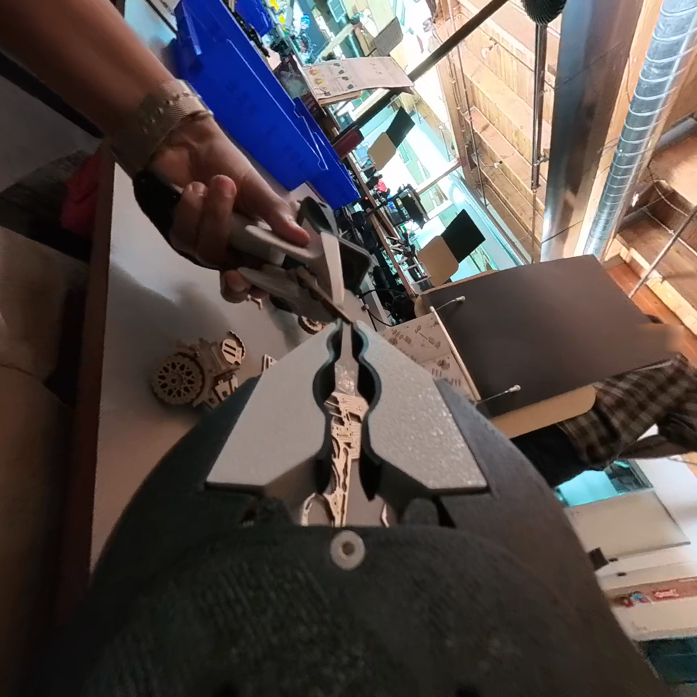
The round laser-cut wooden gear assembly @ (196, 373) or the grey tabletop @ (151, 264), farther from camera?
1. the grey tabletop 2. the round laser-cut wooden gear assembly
1
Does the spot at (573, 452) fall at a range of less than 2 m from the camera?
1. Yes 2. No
1
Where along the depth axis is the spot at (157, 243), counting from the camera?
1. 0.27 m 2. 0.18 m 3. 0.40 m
1
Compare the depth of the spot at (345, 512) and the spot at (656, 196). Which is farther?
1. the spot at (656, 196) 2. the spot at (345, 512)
1
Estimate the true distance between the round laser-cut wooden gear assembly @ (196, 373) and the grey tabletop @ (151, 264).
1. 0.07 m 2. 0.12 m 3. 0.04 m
2
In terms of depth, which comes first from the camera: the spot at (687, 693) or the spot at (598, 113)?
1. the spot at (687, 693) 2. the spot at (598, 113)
2
